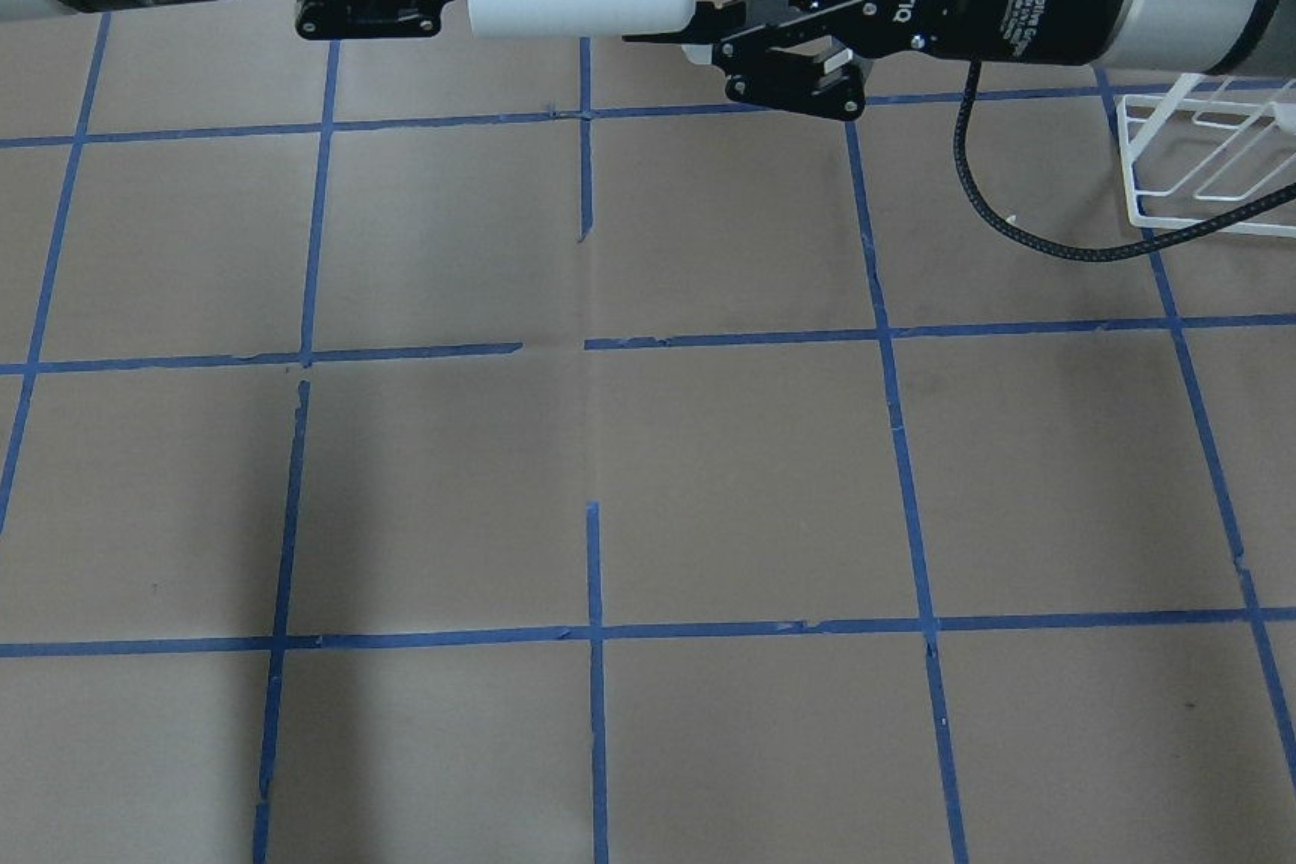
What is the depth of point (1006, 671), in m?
0.76
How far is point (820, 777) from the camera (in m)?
0.74
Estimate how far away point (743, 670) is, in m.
0.77
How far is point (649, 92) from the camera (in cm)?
98.7
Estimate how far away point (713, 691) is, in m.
0.77
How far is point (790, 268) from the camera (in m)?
0.90
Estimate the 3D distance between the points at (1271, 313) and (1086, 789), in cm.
42.6
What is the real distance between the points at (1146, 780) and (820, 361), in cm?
37.6
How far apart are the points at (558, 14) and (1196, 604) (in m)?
0.68
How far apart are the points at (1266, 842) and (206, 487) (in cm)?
81.1
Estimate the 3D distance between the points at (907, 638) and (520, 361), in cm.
37.1
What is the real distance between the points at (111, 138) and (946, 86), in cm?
78.9
